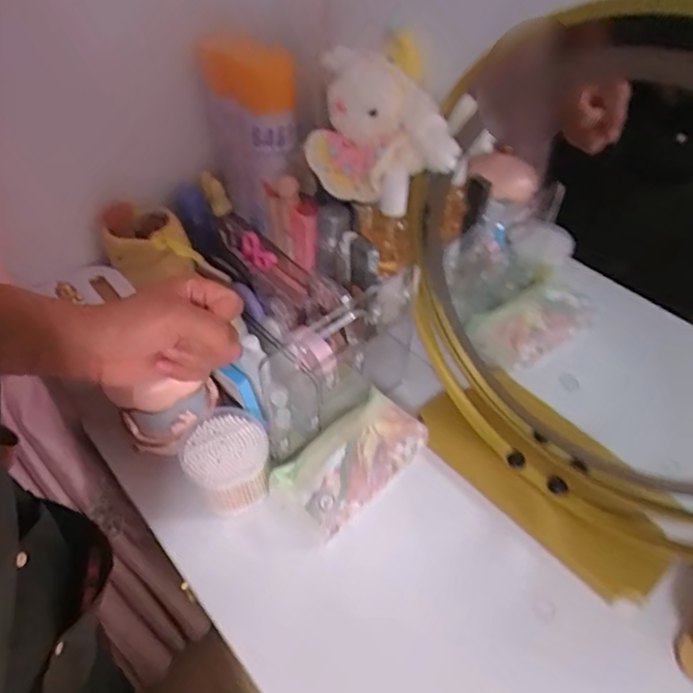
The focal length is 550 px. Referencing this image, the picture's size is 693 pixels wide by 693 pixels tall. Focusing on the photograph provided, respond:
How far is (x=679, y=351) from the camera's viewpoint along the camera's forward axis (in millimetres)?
750

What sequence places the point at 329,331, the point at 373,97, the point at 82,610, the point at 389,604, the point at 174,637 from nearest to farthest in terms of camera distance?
the point at 82,610 < the point at 373,97 < the point at 329,331 < the point at 389,604 < the point at 174,637

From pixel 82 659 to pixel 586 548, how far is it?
46.7 centimetres

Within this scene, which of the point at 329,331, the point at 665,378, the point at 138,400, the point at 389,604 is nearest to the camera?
the point at 138,400

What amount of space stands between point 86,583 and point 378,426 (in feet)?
1.03

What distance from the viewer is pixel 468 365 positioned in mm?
650

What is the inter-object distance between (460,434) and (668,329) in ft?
1.14

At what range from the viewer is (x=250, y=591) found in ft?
3.03

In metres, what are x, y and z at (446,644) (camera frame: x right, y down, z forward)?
(0.146, 0.434, 0.800)

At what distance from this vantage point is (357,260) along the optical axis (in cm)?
55.3

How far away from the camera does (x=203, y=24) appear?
579mm

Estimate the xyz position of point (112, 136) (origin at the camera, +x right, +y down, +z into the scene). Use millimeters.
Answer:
(-276, -247, 647)

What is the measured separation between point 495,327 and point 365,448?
0.835ft

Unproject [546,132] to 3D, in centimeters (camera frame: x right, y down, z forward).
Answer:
(29.9, -31.9, 82.0)

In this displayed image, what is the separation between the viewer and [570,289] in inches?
30.78

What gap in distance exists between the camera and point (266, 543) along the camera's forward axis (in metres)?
0.92

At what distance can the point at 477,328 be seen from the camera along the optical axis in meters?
0.72

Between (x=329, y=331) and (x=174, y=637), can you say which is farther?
(x=174, y=637)

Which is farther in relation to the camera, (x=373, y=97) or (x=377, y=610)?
(x=377, y=610)

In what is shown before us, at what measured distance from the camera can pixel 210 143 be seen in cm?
64.9

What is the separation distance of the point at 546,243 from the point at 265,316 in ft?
1.42

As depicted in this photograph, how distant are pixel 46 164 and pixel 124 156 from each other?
0.294 ft

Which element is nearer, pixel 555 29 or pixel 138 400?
pixel 138 400
